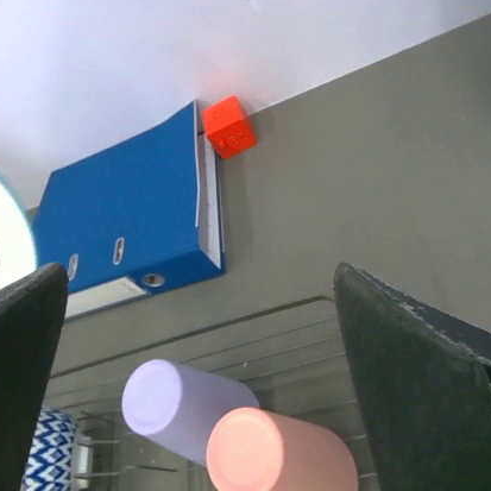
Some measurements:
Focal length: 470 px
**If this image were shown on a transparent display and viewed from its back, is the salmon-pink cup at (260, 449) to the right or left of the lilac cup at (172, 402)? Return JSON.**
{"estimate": "left"}

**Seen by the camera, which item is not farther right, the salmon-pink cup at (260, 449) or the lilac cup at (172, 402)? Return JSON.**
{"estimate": "the lilac cup"}

